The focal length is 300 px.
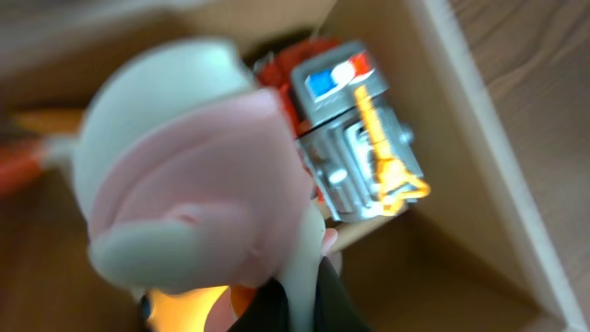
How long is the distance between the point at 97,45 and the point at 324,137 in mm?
99

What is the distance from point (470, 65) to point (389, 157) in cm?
15.6

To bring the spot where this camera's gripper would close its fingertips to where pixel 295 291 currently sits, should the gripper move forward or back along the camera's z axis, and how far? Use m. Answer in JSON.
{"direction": "back", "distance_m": 0.020}

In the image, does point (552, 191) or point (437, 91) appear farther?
point (552, 191)

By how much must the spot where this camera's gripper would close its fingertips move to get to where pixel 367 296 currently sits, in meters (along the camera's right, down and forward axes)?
(0.049, 0.056, 0.110)

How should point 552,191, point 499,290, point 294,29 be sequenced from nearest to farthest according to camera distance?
point 499,290 < point 294,29 < point 552,191

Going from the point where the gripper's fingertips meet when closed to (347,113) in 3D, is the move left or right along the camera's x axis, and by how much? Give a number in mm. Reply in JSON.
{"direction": "right", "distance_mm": 24}

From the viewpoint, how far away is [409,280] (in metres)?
0.205

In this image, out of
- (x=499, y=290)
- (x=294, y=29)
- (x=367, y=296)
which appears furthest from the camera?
(x=367, y=296)

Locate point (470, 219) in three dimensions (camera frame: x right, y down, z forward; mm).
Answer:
(88, 27, 152)

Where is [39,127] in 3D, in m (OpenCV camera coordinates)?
(-0.111, -0.017, 0.127)

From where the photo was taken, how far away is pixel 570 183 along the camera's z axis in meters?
0.252

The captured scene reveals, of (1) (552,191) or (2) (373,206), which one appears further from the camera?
(1) (552,191)

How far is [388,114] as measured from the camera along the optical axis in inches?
5.64

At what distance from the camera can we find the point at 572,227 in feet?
0.826

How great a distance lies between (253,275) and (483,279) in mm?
148

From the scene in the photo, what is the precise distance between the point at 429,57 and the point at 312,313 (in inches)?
4.49

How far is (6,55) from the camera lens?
0.305 feet

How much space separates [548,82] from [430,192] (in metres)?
0.178

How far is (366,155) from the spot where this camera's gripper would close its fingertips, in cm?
6.8

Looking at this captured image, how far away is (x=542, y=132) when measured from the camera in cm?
24.7

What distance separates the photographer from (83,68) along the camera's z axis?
0.117 meters

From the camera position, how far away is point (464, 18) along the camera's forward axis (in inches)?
9.23

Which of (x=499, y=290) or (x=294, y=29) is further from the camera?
(x=294, y=29)

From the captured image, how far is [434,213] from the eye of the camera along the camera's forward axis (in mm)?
179

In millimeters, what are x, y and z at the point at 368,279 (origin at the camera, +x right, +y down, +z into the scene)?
(49, 79, 208)

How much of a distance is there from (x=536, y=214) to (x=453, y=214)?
14.0 centimetres
